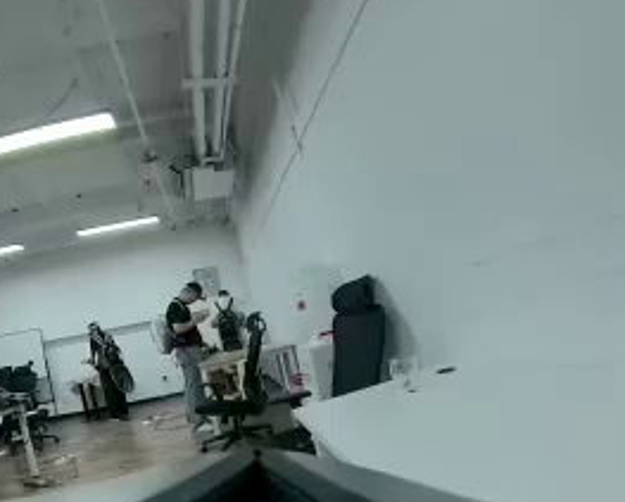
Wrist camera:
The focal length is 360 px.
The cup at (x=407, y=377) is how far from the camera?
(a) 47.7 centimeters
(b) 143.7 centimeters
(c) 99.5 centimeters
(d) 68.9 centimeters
c
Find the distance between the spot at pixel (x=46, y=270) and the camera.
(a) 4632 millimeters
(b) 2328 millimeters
a
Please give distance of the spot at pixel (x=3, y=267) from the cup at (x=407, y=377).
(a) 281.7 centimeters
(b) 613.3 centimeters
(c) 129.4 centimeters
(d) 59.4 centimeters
b
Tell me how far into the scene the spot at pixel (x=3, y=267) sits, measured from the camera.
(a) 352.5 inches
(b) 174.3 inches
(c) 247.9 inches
b
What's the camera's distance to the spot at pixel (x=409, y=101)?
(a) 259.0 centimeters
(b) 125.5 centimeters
b
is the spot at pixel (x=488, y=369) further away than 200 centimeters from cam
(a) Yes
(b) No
b
